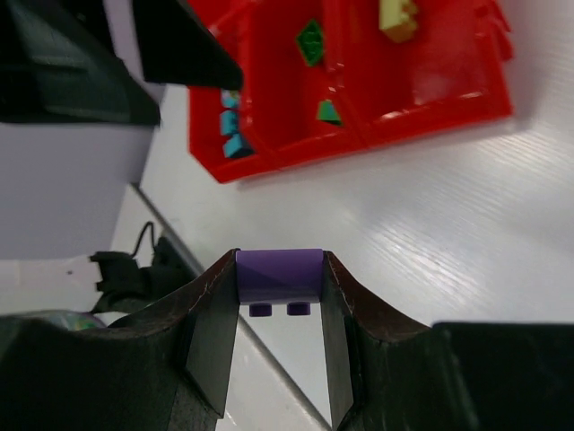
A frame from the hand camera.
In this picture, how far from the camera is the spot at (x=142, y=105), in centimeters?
14.7 cm
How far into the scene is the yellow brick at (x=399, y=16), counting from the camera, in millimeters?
306 mm
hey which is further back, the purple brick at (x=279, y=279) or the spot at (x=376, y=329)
The purple brick at (x=279, y=279)
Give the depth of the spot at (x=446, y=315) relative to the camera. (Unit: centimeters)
30.4 cm
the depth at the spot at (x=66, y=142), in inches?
25.8 in
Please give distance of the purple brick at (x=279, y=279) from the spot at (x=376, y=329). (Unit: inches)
2.5 in
